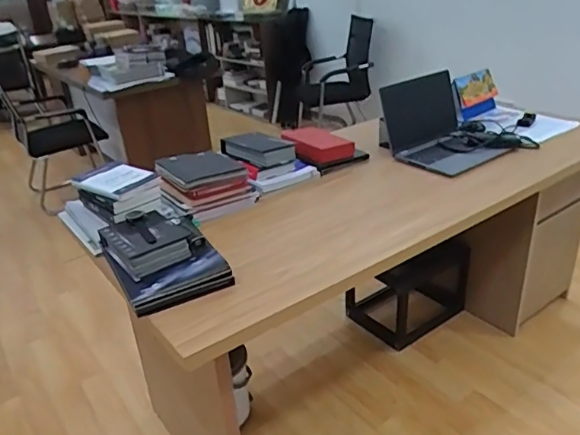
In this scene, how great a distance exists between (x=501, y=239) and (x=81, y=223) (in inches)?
53.72

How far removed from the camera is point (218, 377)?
1.195 meters

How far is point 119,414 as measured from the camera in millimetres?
1667

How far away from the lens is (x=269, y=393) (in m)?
1.770

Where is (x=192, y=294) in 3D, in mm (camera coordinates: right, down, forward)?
(-199, 157, 1052)

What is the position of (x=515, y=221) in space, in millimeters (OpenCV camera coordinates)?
(760, 14, 1741)

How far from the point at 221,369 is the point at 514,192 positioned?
0.893 metres

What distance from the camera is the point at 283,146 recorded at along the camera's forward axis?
1.557 meters

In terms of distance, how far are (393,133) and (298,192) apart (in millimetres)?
461

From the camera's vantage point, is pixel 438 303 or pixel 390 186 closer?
pixel 390 186

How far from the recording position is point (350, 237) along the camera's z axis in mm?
1235

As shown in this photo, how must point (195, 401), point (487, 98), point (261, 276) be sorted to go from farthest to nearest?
point (487, 98), point (195, 401), point (261, 276)

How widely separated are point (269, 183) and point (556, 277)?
1315 mm

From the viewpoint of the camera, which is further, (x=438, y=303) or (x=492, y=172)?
(x=438, y=303)

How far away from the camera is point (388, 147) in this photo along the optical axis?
1738mm

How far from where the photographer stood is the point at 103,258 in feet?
4.041

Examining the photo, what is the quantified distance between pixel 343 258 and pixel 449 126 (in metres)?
0.905

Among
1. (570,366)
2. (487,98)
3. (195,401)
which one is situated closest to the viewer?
(195,401)

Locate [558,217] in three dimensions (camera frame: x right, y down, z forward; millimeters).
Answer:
(960, -1, 1849)

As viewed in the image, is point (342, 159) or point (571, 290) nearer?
point (342, 159)

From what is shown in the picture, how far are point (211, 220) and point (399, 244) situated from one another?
0.492 m

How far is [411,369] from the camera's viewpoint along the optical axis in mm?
1840

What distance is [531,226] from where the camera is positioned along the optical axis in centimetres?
172.9
